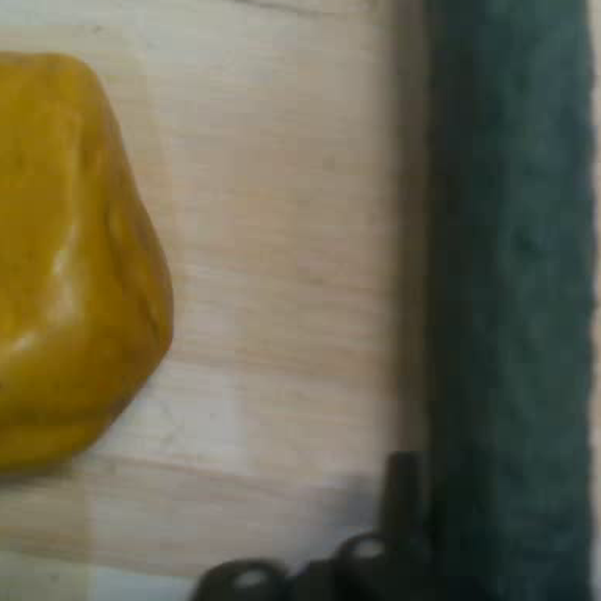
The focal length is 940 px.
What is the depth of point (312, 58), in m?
0.24
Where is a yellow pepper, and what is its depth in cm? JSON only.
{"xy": [32, 263], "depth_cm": 17.9}
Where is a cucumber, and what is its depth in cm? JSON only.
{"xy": [512, 263], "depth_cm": 18.7}
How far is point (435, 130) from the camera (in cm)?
20.6
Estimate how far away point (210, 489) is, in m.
0.22
